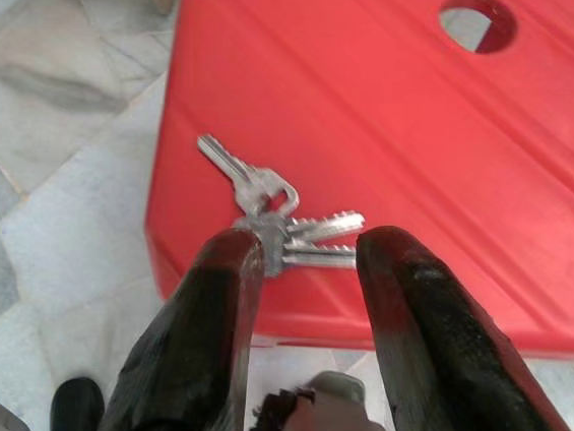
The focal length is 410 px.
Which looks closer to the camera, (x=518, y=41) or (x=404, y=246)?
(x=404, y=246)

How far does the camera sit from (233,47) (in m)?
0.18

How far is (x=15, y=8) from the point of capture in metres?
0.75

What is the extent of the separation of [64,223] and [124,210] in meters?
0.10

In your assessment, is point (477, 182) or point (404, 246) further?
point (477, 182)

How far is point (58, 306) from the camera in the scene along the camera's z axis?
1.943 feet

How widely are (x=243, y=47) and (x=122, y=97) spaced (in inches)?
22.41

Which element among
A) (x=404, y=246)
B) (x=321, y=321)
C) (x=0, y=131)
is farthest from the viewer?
(x=0, y=131)

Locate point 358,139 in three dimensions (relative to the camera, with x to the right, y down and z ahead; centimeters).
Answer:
(2.8, -3.0, 16.1)

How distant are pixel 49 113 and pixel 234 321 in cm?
74.6

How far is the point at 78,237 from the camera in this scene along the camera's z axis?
0.62 metres

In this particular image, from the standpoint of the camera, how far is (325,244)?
0.491 ft

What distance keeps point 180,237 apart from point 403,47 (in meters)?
0.12

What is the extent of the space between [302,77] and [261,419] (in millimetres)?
216

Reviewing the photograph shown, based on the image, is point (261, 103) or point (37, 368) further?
point (37, 368)

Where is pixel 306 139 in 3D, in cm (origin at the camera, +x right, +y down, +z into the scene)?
(0.8, -3.0, 16.3)

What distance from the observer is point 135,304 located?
58.3 cm

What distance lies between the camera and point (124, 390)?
0.201ft

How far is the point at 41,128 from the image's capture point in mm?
670

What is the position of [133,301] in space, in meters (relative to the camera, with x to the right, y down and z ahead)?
(-0.218, 0.122, 0.584)

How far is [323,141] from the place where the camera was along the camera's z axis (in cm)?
16.2

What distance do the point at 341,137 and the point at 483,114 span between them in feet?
0.18

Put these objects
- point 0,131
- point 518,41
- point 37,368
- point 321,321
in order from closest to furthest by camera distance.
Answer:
1. point 321,321
2. point 518,41
3. point 37,368
4. point 0,131
